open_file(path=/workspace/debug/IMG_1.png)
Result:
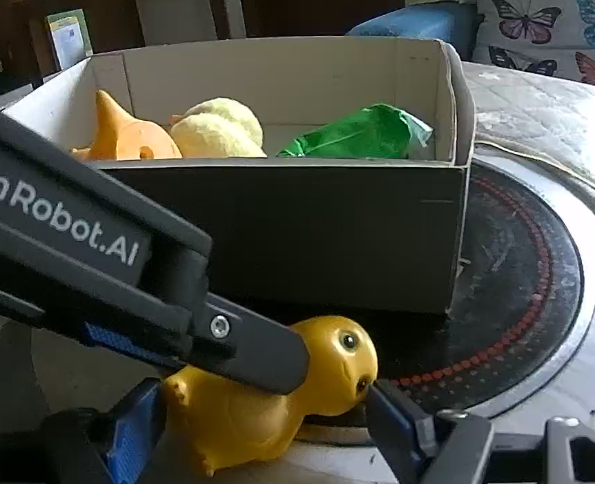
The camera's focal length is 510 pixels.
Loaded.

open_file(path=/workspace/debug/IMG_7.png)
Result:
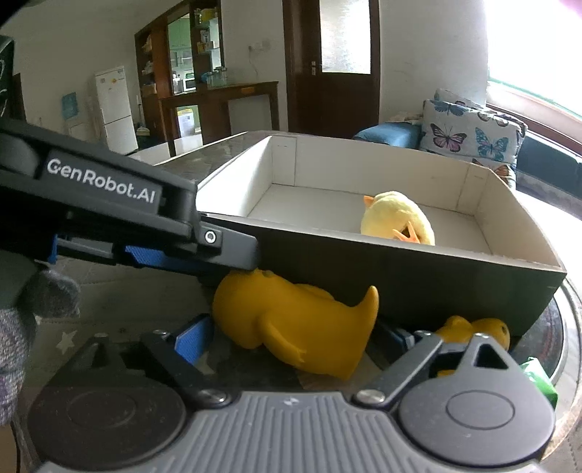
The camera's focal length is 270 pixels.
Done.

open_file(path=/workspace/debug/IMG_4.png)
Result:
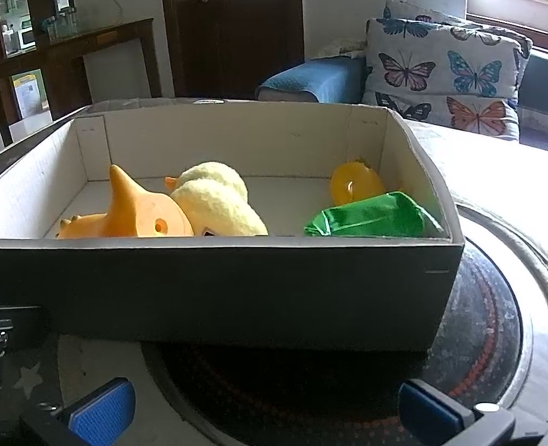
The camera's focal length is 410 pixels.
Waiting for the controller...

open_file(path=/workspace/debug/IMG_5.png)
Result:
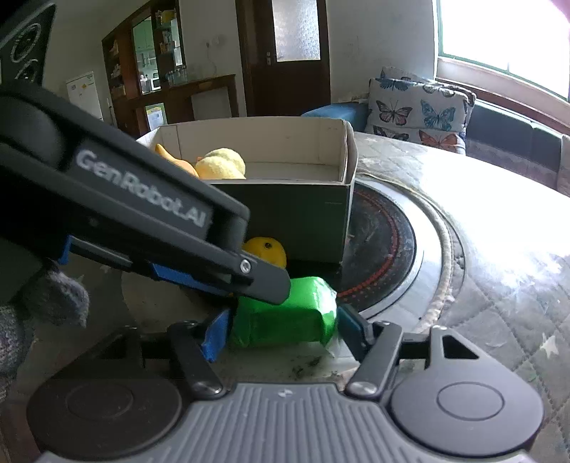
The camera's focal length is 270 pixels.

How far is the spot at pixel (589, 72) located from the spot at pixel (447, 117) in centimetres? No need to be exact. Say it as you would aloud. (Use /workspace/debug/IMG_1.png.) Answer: one hundred thirty centimetres
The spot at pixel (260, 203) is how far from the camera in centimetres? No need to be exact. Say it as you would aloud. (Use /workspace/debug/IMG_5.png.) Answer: eighteen centimetres
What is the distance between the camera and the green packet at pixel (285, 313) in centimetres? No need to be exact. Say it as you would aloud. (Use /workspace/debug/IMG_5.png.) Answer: fourteen centimetres
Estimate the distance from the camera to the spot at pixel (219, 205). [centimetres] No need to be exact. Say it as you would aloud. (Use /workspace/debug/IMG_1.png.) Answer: twenty centimetres
